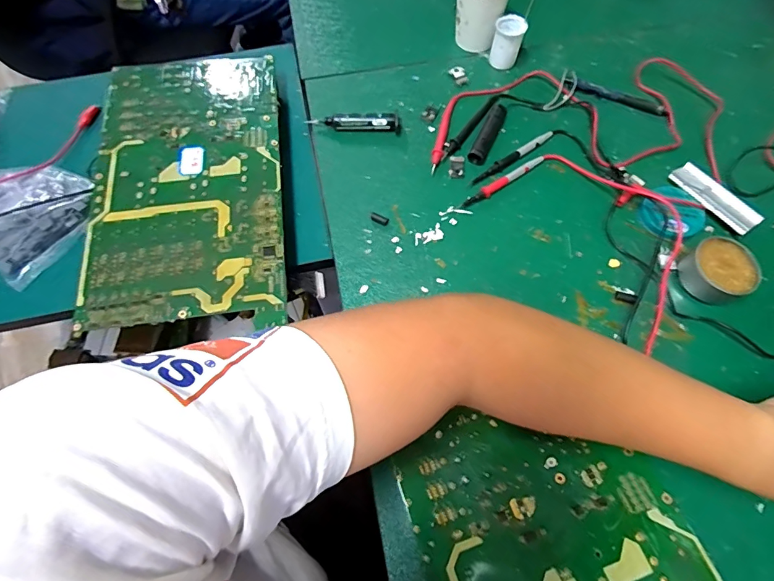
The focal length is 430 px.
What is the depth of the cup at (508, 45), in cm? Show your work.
Edge pixels: (515, 14), (496, 69)
Actual span across the line of sight ≈ 7.6 cm
Span in pixels = √((515 − 496)² + (69 − 14)²) = 58 px
Distance = focal length × actual span ÷ span in pixels = 430 × 7.6 ÷ 58 = 56.3 cm
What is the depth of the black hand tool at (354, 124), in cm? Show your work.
Edge pixels: (307, 121), (401, 124)
Actual span across the line of sight ≈ 11.5 cm
Span in pixels = √((401 − 307)² + (124 − 121)²) = 94 px
Distance = focal length × actual span ÷ span in pixels = 430 × 11.5 ÷ 94 = 52.6 cm
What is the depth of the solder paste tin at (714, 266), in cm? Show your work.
Edge pixels: (677, 270), (760, 270)
Actual span across the line of sight ≈ 8.5 cm
Span in pixels = 760 − 677 = 83 px
Distance = focal length × actual span ÷ span in pixels = 430 × 8.5 ÷ 83 = 44.0 cm
